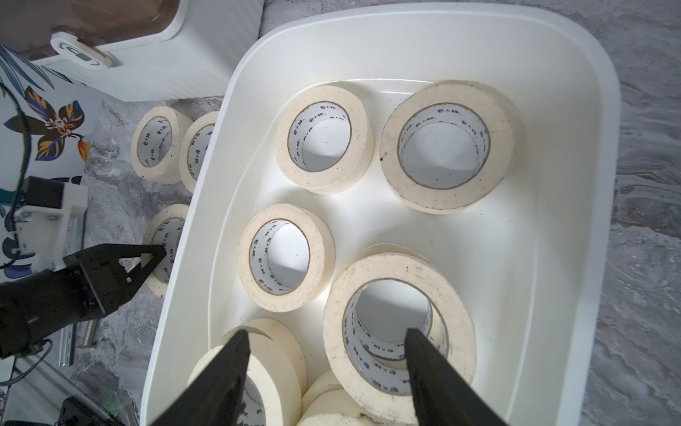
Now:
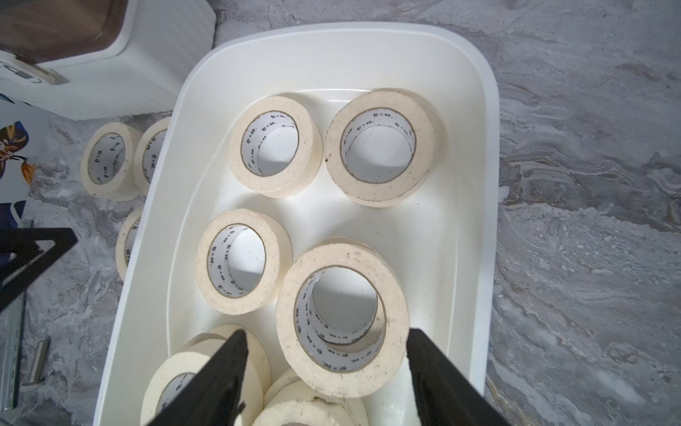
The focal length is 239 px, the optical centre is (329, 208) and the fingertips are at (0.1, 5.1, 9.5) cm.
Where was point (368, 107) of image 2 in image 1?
[433, 102]
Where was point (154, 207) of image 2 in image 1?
[201, 196]
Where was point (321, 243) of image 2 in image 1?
[375, 251]
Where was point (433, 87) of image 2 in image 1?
[519, 81]
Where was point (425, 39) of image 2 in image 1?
[521, 23]
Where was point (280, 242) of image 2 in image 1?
[325, 243]
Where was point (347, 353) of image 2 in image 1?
[394, 369]
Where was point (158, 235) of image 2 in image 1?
[204, 225]
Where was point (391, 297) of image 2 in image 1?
[457, 321]
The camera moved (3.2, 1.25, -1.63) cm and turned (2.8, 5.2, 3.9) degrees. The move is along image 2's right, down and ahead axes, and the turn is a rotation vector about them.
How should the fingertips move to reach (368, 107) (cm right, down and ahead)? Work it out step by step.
In image 1: (433, 102)
Lens distortion: small
Without the rotation = (433, 102) rotated by (-2.8, -5.2, -3.9) degrees = (400, 113)
Shift in x = 400 - 368 = 32 px
Pixels from centre = 400 - 329 = 71 px
Depth = (focal length * move right - pixels from centre * move ahead) / shift = (239 * 3.2 - 71 * (-1.63)) / 32 = (764.8 - (-115.73)) / 32 = 880.53 / 32 = 27.5 cm
Right of the camera ≈ 4.5 cm
Down from the camera ≈ -10.9 cm
Offset = (right, down, depth) - fingertips = (4.5, -10.9, 27.5) - (0.1, 5.1, 9.5) = (4.4, -16.0, 18.0) cm
Between the fingers? no
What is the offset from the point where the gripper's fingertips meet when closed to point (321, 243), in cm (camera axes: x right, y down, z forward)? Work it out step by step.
In image 1: (375, 251)
Lens distortion: small
Without the rotation = (375, 251) rotated by (-2.8, -5.2, -3.9) degrees = (356, 260)
Shift in x = 356 - 321 = 35 px
Pixels from centre = 356 - 329 = 27 px
Depth = (focal length * move right - pixels from centre * move ahead) / shift = (239 * 3.2 - 27 * (-1.63)) / 35 = (764.8 - (-44.01)) / 35 = 808.81 / 35 = 23.1 cm
Right of the camera ≈ -0.7 cm
Down from the camera ≈ 3.2 cm
Offset = (right, down, depth) - fingertips = (-0.7, 3.2, 23.1) - (0.1, 5.1, 9.5) = (-0.8, -1.9, 13.6) cm
Between the fingers? no
